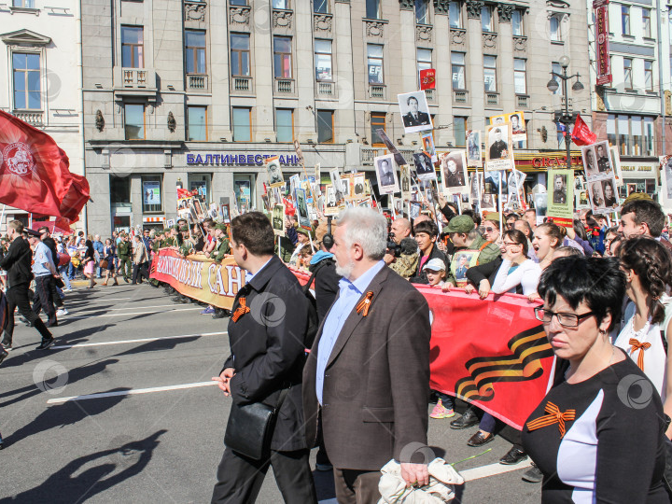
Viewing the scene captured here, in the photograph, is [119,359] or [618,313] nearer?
[618,313]

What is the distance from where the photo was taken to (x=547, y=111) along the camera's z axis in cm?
4001

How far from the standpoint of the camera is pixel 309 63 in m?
33.1

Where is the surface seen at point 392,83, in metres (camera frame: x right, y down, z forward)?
(3.43, -10.24, 35.38)

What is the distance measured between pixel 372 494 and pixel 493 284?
11.7 ft

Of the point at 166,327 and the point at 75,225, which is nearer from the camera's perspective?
the point at 166,327

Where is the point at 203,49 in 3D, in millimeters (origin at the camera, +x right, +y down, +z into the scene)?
(-7218, -11091, 31527)

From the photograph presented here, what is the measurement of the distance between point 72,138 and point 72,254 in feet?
30.7

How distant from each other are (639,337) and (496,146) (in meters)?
8.06

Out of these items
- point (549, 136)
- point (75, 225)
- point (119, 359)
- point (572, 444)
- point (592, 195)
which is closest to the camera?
point (572, 444)

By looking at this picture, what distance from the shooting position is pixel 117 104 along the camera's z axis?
98.0 ft

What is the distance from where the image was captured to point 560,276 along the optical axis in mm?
2161

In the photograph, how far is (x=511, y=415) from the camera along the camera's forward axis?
15.8 feet

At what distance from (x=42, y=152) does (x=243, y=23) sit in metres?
25.1

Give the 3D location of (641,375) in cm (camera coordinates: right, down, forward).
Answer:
(101, 41, 195)

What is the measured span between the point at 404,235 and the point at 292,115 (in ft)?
89.6

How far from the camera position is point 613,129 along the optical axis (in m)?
42.4

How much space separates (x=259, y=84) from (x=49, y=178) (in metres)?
23.9

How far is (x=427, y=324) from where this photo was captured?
2.73 m

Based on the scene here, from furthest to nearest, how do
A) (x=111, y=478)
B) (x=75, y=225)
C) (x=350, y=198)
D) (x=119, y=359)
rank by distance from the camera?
1. (x=75, y=225)
2. (x=350, y=198)
3. (x=119, y=359)
4. (x=111, y=478)

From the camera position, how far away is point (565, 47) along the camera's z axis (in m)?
40.9

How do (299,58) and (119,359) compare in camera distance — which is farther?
(299,58)

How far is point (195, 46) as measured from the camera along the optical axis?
3131 centimetres
